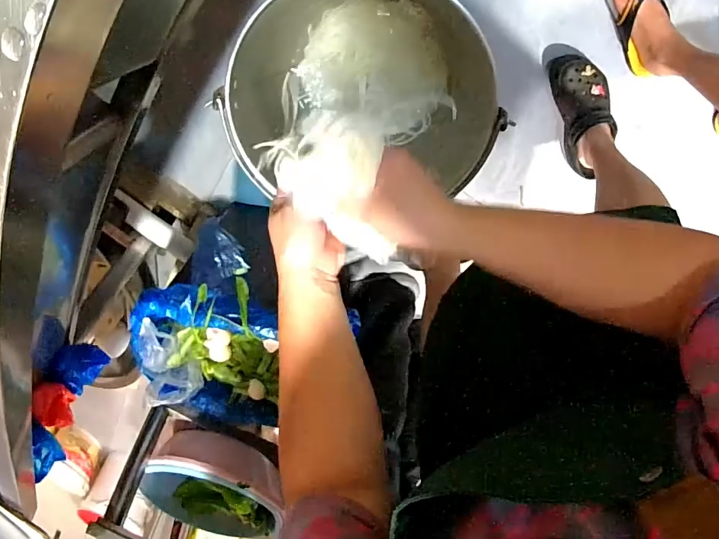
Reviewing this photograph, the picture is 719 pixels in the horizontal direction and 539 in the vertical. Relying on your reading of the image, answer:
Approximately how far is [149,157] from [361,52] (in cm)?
53.2

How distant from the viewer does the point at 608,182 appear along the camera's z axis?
0.693 meters

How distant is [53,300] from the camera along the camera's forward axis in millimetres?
543

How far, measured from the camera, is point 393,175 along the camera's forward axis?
35.6 centimetres

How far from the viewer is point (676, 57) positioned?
0.604m

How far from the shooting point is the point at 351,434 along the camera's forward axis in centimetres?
39.1

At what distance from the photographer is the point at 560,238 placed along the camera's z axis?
315 mm

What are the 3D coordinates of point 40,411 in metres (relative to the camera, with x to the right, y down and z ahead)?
(-0.473, 0.220, 0.551)

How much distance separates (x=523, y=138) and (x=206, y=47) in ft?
2.264

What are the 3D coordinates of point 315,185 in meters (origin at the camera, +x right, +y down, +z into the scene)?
(-0.036, -0.068, 0.380)

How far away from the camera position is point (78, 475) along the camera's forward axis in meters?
1.658

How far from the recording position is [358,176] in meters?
0.355

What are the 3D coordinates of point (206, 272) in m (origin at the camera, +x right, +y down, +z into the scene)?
(-0.237, 0.009, 0.703)

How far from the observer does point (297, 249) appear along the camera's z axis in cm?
40.8
